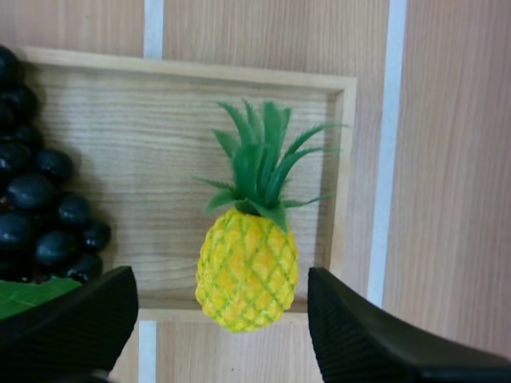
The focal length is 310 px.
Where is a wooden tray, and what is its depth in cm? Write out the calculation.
Position in the image: (133, 120)
Edges: (164, 318), (186, 63)
Size in the image = √((186 - 164)² + (318 - 63)²) = 256 px
Physical size ≈ 16.2 cm
Depth = focal length × physical size / size in the image = 310 × 16.2 / 256 = 19.6 cm
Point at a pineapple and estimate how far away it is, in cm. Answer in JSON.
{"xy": [247, 269], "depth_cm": 15.3}
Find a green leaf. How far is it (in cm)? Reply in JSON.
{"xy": [18, 297], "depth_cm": 15.6}
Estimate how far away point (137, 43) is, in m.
0.201
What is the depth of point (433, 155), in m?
0.224
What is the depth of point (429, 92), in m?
0.219
